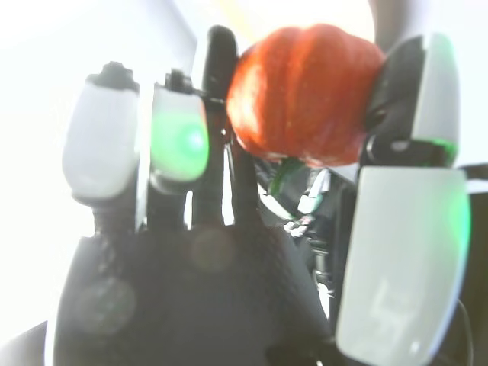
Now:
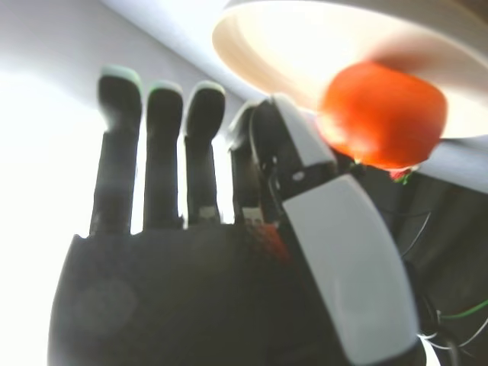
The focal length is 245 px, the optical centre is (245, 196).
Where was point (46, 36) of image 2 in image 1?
out of view
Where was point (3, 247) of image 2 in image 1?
out of view
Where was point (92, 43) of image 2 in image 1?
out of view
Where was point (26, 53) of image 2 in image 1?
out of view
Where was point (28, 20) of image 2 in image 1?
out of view
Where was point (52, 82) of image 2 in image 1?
out of view
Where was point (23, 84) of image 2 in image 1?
out of view
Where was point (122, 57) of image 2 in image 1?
out of view
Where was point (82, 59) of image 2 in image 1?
out of view
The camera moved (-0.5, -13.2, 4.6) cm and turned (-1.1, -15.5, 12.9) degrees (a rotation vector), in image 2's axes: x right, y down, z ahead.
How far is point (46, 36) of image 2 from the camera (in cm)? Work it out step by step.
In image 1: out of view, so can't triangulate
Estimated depth: about 18.2 cm
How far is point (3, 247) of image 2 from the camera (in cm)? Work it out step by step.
In image 1: out of view, so can't triangulate
Estimated depth: about 21.2 cm
